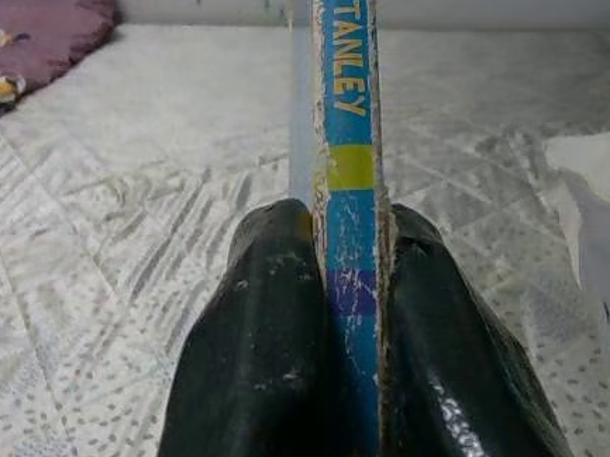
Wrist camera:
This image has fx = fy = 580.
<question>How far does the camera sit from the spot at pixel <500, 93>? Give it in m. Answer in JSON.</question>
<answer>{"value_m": 1.05}</answer>
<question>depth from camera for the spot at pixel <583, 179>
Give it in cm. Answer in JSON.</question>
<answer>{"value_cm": 64}</answer>
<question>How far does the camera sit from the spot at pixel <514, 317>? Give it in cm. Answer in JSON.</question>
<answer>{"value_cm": 60}</answer>
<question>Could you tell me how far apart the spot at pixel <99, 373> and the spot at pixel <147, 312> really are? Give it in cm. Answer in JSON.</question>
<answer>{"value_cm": 8}</answer>
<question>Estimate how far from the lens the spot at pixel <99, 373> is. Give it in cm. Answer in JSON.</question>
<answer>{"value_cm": 55}</answer>
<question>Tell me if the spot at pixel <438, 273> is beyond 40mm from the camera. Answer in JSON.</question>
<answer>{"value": true}</answer>
